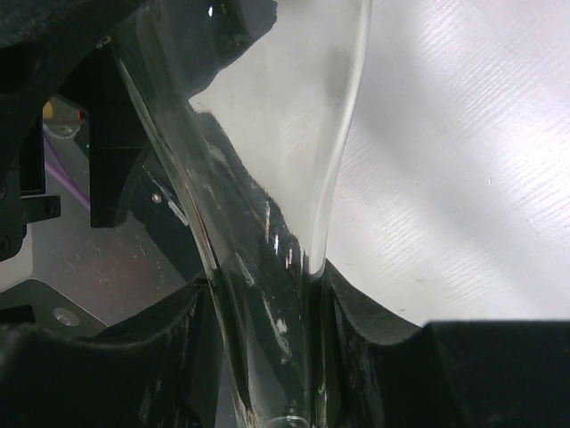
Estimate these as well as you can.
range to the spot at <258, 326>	4.4 in
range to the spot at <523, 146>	10.4 in
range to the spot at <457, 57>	10.4 in
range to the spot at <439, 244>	12.0 in
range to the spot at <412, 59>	10.9 in
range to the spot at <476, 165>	11.0 in
